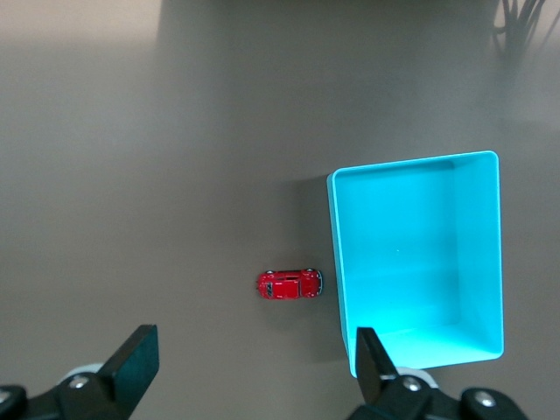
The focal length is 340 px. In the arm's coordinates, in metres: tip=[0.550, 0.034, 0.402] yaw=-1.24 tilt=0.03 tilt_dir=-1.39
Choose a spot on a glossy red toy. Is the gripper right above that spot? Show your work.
Glossy red toy: pixel (296, 283)
Spot straight below the gripper: (265, 217)
Error right in the picture ≈ 0.047 m
Error up in the picture ≈ -0.104 m
Picture right, in the arm's axes = (cos(yaw), sin(yaw)) = (cos(-1.24), sin(-1.24)) = (0.325, -0.946)
Picture up, in the arm's axes = (-sin(yaw), cos(yaw)) = (0.946, 0.325)
Move = error right · picture right + error up · picture up = 0.047 · (0.325, -0.946) + (-0.104) · (0.946, 0.325) = (-0.083, -0.078) m
Goal = tip + move = (0.550, 0.034) + (-0.083, -0.078) = (0.467, -0.044) m
Distance to move = √((-0.083)² + (-0.078)²) = 0.114 m
Lined up (within 0.02 m)? 0.114 ≥ 0.02, so no
